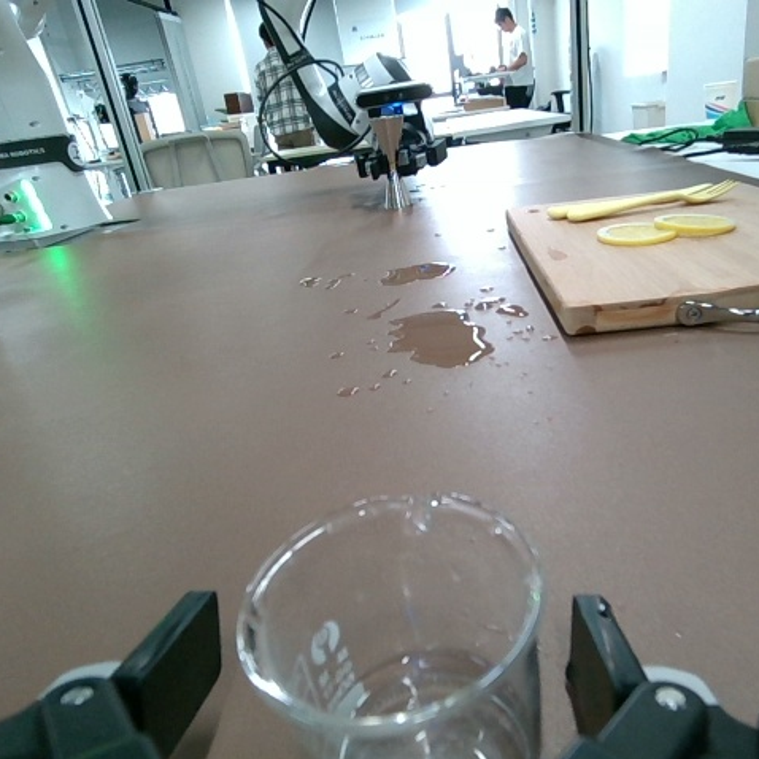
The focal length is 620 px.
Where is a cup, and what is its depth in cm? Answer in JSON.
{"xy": [386, 626], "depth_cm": 16.2}
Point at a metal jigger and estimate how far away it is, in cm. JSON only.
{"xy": [386, 127], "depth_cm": 82.5}
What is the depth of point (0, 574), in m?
0.21
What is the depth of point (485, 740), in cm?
13.2
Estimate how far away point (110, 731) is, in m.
0.10
